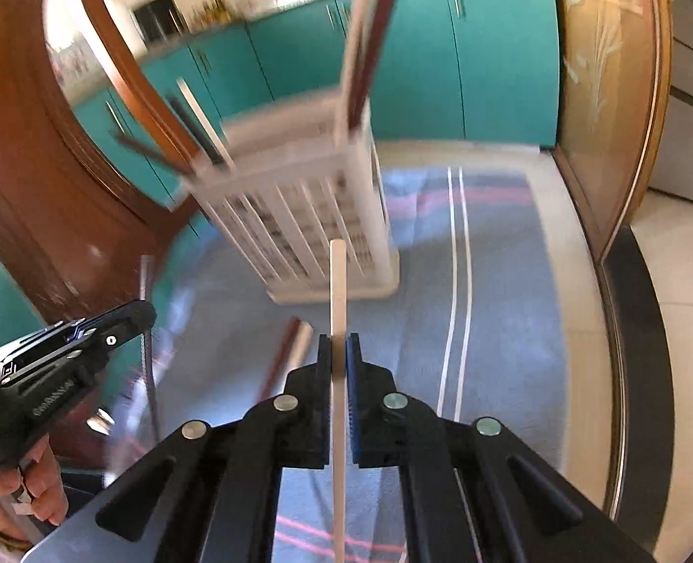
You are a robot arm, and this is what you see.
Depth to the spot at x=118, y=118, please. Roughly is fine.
56 cm
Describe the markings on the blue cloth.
The blue cloth has thin white and pink stripes running across it.
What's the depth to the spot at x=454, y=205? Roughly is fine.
30 cm
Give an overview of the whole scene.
A black gripper holds a pale stick upright over a blue striped cloth, with a white slotted basket of sticks further back. Another black gripper with a hand behind it is at the left. Teal cupboards and curved brown wooden pieces surround the cloth.
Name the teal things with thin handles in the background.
They are cupboards.
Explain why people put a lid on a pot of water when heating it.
A lid traps heat and steam, so the water boils sooner.
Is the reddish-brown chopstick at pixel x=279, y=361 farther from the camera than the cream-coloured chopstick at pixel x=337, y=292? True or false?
True
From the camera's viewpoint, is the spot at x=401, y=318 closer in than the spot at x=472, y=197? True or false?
True
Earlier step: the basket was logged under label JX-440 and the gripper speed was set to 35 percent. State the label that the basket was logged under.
The basket was logged under label JX-440.
